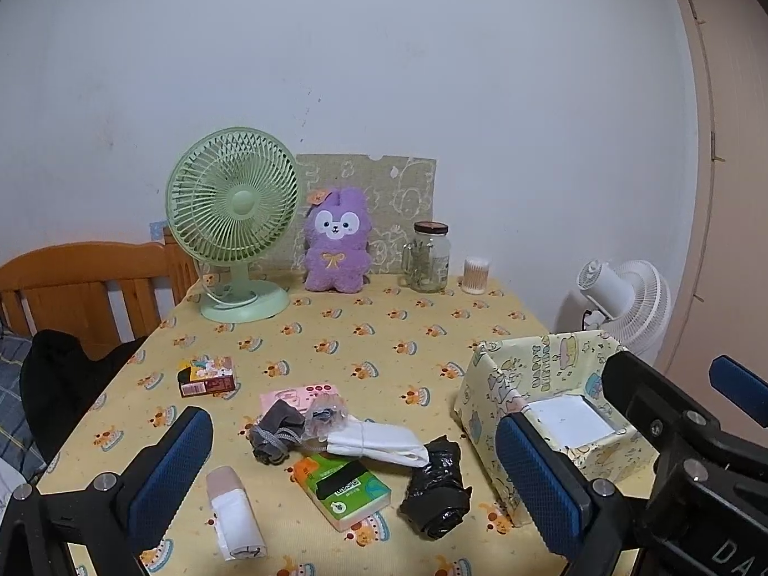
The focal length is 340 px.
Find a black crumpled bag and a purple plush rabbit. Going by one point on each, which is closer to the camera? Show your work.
Black crumpled bag: at (435, 490), depth ≈ 23.9 cm
Purple plush rabbit: at (337, 243), depth ≈ 68.3 cm
Compare the depths: 23.9 < 68.3
Closer: black crumpled bag
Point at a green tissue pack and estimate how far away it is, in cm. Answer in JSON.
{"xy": [349, 490], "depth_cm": 25.3}
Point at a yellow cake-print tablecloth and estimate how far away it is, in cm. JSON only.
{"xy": [349, 334], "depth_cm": 54.9}
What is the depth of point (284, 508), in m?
0.259
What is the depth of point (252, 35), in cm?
56.3
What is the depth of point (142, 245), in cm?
72.6
